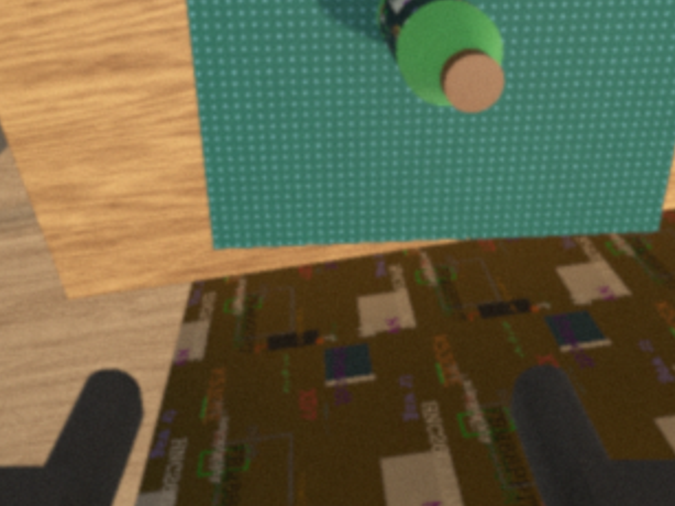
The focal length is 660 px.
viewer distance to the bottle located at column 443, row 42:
13 inches
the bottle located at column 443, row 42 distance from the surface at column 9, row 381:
66 inches
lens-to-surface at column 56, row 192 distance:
21 inches
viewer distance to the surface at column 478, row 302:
36 inches
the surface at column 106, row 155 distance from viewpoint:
20 inches
